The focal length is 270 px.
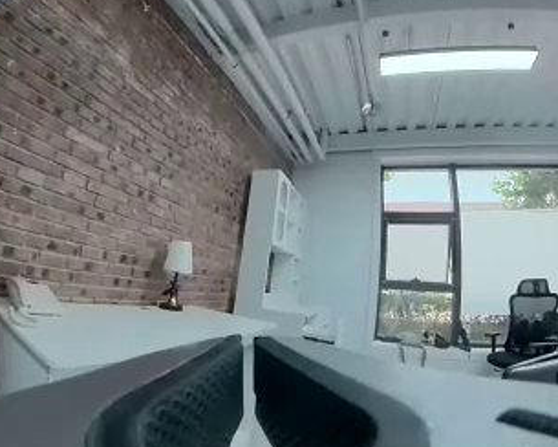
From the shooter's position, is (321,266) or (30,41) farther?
(321,266)

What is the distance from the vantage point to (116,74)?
109.3cm

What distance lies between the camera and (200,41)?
1696 millimetres

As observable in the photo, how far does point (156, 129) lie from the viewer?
1391 millimetres

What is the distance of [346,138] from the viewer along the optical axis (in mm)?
3477

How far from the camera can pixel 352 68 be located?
7.773 feet

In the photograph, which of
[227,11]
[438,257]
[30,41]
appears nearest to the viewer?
[30,41]

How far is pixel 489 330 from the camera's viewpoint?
9.098ft

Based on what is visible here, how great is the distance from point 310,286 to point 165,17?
2.936 meters

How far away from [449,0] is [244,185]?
83.56 inches

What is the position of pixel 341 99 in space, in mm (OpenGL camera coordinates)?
(697, 1332, -2837)

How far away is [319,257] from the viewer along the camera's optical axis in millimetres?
3282

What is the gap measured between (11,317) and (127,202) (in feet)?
2.623

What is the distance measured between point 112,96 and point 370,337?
10.496 ft

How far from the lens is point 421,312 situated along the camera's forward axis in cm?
309.0

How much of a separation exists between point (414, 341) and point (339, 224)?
5.362 ft

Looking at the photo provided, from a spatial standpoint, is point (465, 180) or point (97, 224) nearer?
point (97, 224)

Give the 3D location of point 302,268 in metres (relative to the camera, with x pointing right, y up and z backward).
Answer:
(0.286, -0.534, -3.289)

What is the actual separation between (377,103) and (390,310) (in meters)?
2.315

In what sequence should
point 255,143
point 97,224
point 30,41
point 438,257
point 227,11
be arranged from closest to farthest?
point 30,41
point 97,224
point 227,11
point 255,143
point 438,257

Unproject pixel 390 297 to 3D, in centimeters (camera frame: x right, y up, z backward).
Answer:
(134.8, -89.3, -323.2)

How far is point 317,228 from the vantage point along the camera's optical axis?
3.374 metres

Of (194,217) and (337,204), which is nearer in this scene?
(194,217)
